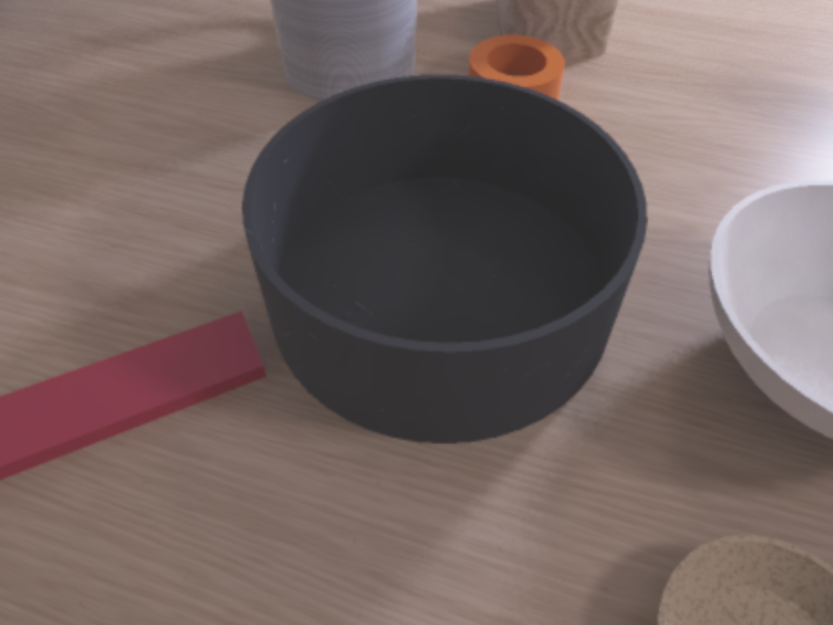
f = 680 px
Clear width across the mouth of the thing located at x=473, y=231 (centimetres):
13.3
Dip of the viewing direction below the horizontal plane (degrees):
53
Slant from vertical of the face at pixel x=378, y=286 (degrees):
90
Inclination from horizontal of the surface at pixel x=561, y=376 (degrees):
89
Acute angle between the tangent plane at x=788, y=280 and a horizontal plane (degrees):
47
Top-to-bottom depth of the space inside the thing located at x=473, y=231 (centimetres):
5.4
